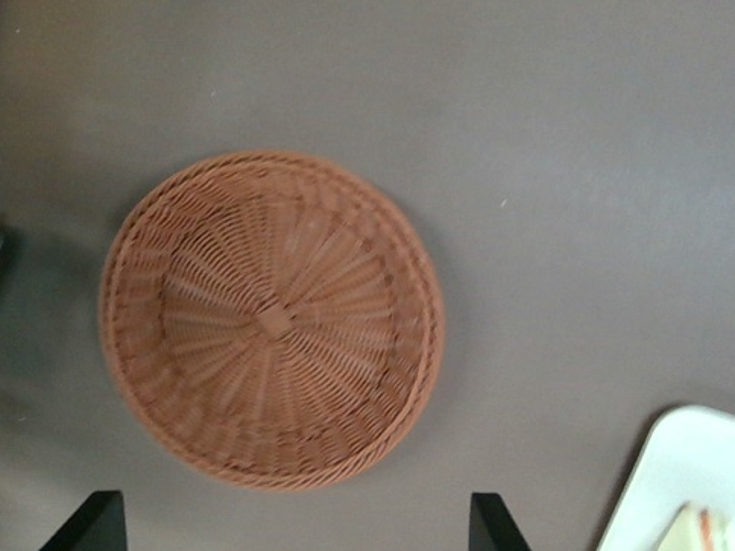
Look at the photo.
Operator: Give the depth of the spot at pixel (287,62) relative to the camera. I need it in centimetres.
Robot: Approx. 51cm
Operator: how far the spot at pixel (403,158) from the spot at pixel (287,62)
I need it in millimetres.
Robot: Approx. 126mm
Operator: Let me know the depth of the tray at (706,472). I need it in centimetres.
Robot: Approx. 53cm
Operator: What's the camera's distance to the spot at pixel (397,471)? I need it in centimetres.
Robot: Approx. 56cm
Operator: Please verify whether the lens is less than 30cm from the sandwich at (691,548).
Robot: No
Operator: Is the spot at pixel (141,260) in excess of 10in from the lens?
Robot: Yes
